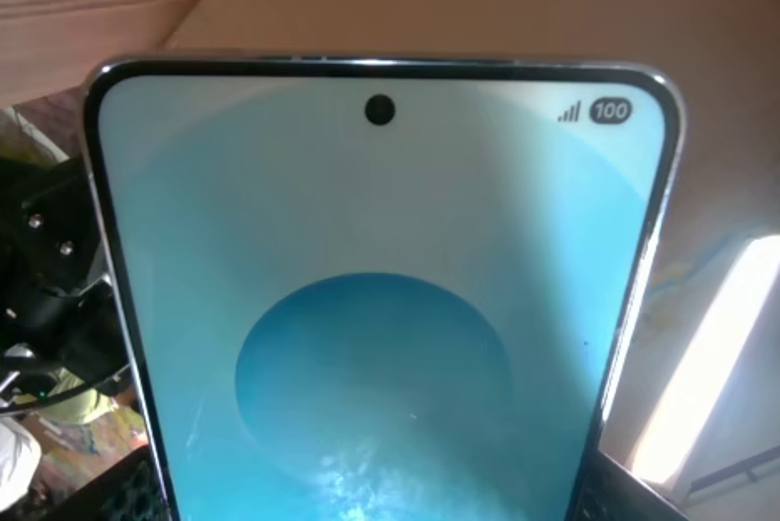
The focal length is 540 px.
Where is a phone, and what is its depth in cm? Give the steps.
Pixel: (379, 218)
Opposite edges: (123, 319), (633, 319)
Span in pixels = 633 - 123 = 510 px
Real span: about 7.1 cm
Depth = focal length * real span / span in pixels = 540 * 7.1 / 510 = 7.5 cm
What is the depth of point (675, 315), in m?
2.247
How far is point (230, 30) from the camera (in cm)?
79.1
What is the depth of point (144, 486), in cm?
7.9
